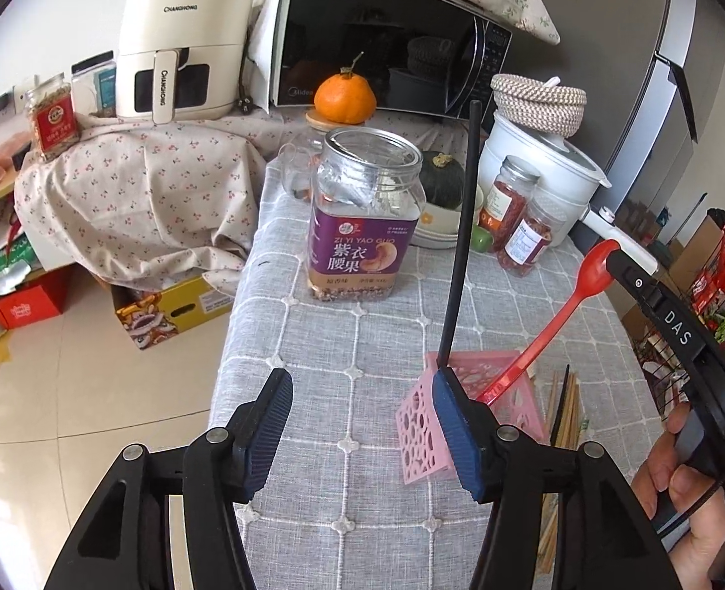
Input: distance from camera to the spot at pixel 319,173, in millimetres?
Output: Its depth is about 244 mm.
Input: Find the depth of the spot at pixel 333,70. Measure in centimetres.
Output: I'd estimate 39.2 cm.
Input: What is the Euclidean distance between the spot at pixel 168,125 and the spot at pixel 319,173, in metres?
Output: approx 0.350 m
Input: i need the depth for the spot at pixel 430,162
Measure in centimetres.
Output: Approximately 38.0 cm.
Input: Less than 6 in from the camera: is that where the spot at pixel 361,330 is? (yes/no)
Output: no
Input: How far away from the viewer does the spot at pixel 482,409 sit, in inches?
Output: It's 3.0 in away.
